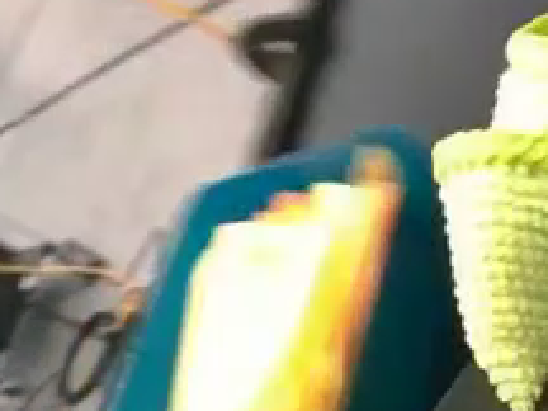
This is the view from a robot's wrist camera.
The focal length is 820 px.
Operator: Is the camera more than 1000 mm away from point x=282, y=117?
Robot: No.
Operator: How far away from the viewer does point x=328, y=41 sit? Report lengths in millimeters. A rough figure will do. Leave out the unit.
Robot: 653
Operator: Which has the larger depth value, point x=82, y=69 or point x=171, y=189?
Robot: point x=82, y=69
Operator: From the camera, how far is point x=394, y=206? Report lengths in millimeters. A rough figure will do. Leave out the unit.
Robot: 371
Operator: how far past point x=407, y=39 is point x=176, y=173, depth-wise
Report lengths in millimeters. A rough figure will do. Leave out the unit.
Robot: 2362
